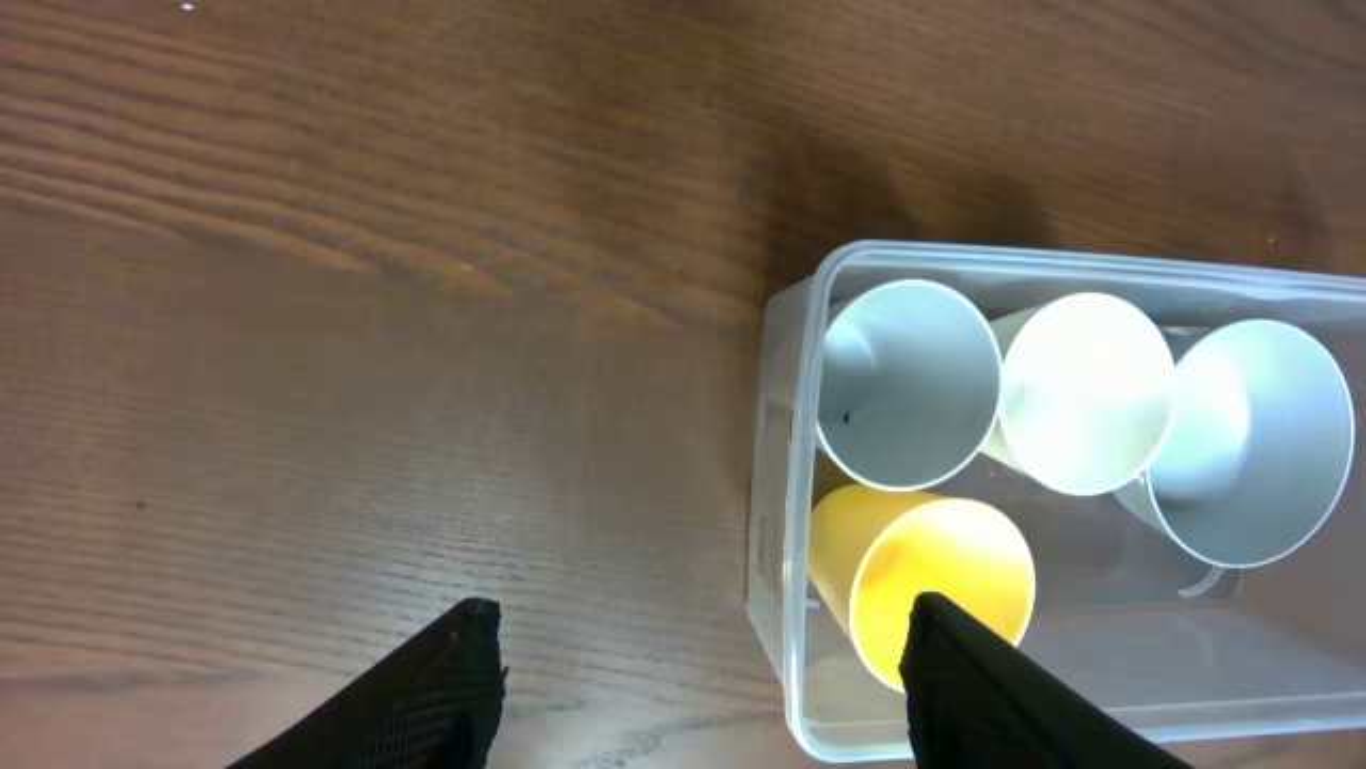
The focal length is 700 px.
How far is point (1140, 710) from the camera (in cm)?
28.4
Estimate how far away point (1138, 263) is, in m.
0.26
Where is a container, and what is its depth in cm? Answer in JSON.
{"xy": [1217, 652], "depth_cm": 37.4}
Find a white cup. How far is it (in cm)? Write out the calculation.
Position in the image: (1089, 370)
Opposite edges: (1074, 494), (1088, 294)
Apparent size = sqrt((1088 - 1074)^2 + (494 - 294)^2) = 200 px
Physical size: about 7.8 cm
Depth = focal length * physical size / apparent size = 700 * 7.8 / 200 = 27.3 cm
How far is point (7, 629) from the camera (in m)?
0.28
